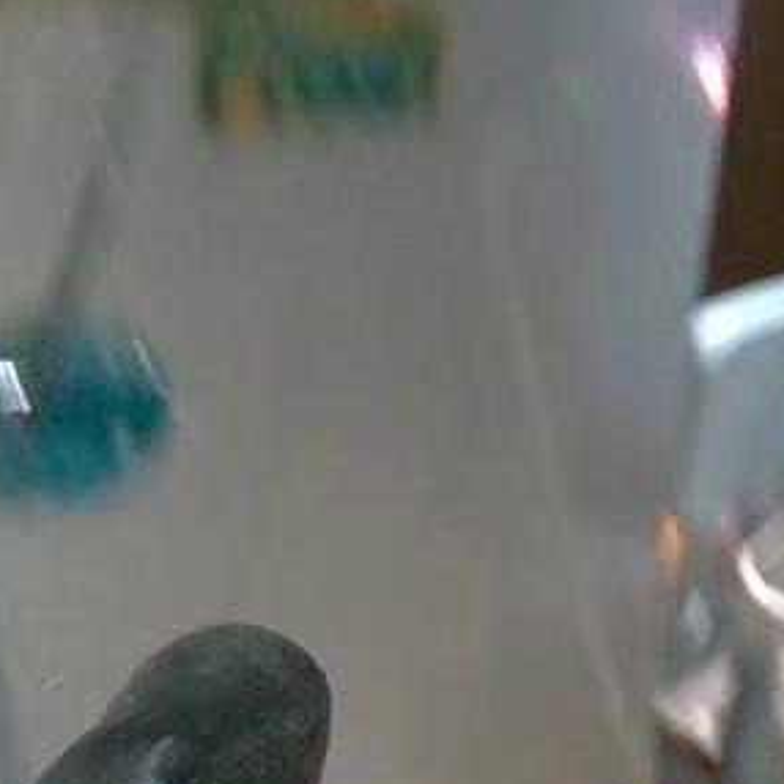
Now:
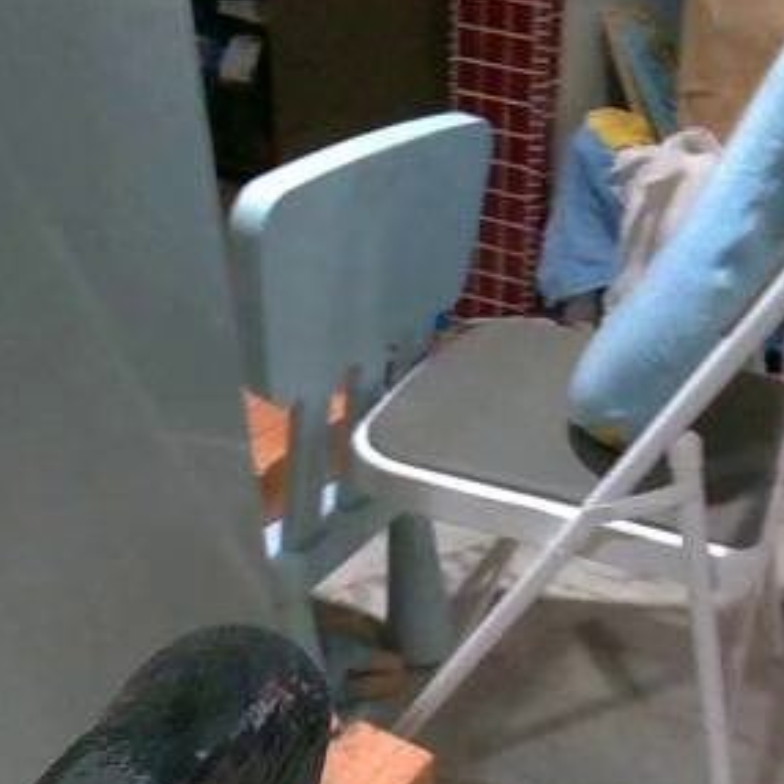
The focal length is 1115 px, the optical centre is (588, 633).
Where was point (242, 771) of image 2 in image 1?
on the gripper
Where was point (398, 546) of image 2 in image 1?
[746, 684]
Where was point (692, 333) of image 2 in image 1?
out of view
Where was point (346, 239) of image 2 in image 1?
[776, 372]
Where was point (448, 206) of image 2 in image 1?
out of view
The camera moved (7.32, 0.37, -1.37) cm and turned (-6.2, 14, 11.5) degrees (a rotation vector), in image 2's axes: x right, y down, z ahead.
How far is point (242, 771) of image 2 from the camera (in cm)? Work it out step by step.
Same point in image 1: it moves with the camera, so can't triangulate
Depth ≈ 8.0 cm
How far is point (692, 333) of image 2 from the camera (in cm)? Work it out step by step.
Same point in image 1: out of view, so can't triangulate
Depth ≈ 84.3 cm
